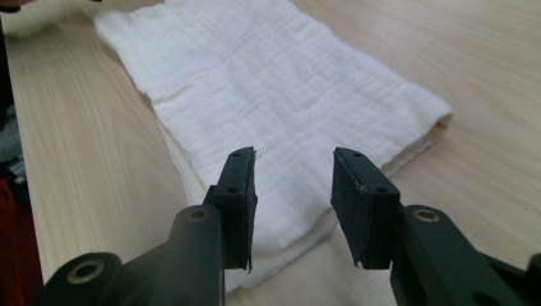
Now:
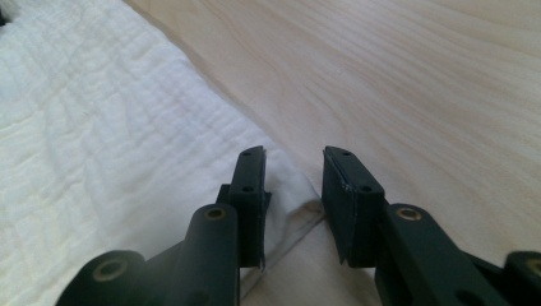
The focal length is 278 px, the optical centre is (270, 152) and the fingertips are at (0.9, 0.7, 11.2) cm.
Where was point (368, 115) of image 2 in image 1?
[461, 67]
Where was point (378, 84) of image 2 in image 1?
[466, 48]
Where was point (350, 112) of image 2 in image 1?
[447, 66]
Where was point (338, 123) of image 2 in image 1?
[439, 72]
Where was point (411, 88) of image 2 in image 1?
[492, 50]
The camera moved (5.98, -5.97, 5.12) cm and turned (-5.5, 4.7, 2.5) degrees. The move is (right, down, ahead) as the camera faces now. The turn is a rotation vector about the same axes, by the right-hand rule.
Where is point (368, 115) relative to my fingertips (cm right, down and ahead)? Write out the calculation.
Match in image 1: (461, 67)
Lens distortion: small
Without the rotation = (461, 67) rotated by (5.5, -4.7, -2.5) degrees = (431, 34)
Disparity in y = 34 - 115 = -81 px
Pixels from centre = 34 - 152 = -118 px
Depth = (focal length × move down - pixels from centre × move ahead) / disparity = (278 × (-5.97) - (-118) × 5.12) / (-81) = (-1659.66 - (-604.16)) / (-81) = -1055.5 / (-81) = 13.0 cm
Right of the camera = (x - centre x) × depth / focal length = (368 - 270) × 13.0 / 278 = 4.6 cm
Down from the camera = (y - centre y) × depth / focal length = (115 - 152) × 13.0 / 278 = -1.7 cm
From the fingertips = (right, down, depth) - fingertips = (4.6, -1.7, 13.0) - (0.9, 0.7, 11.2) = (3.7, -2.4, 1.8) cm
Would the fingertips close on that exact spot? no
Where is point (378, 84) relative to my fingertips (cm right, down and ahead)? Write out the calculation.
Match in image 1: (466, 48)
Lens distortion: small
Without the rotation = (466, 48) rotated by (5.5, -4.7, -2.5) degrees = (436, 15)
Disparity in y = 15 - 84 = -69 px
Pixels from centre = 15 - 152 = -137 px
Depth = (focal length × move down - pixels from centre × move ahead) / disparity = (278 × (-5.97) - (-137) × 5.12) / (-69) = (-1659.66 - (-701.44)) / (-69) = -958.22 / (-69) = 13.9 cm
Right of the camera = (x - centre x) × depth / focal length = (378 - 270) × 13.9 / 278 = 5.4 cm
Down from the camera = (y - centre y) × depth / focal length = (84 - 152) × 13.9 / 278 = -3.4 cm
From the fingertips = (right, down, depth) - fingertips = (5.4, -3.4, 13.9) - (0.9, 0.7, 11.2) = (4.5, -4.1, 2.7) cm
Would the fingertips close on that exact spot? no
